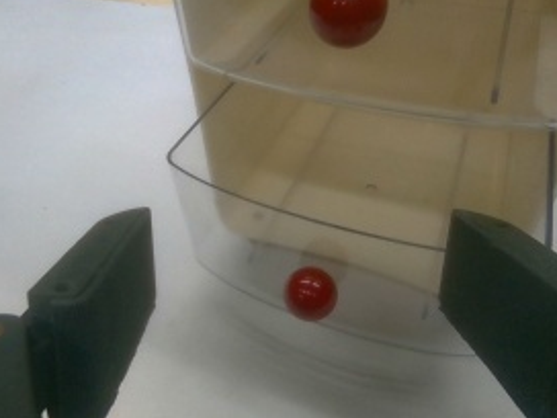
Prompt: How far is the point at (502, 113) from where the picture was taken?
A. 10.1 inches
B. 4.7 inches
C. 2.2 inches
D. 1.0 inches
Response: B.

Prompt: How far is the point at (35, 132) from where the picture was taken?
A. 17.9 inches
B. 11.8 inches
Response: B.

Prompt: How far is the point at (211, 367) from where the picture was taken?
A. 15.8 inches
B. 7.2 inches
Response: B.

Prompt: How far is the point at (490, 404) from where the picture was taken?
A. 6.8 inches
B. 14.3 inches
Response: A.

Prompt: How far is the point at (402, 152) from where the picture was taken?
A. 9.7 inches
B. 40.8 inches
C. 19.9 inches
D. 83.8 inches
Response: A.

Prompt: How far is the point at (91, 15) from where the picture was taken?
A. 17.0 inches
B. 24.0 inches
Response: A.

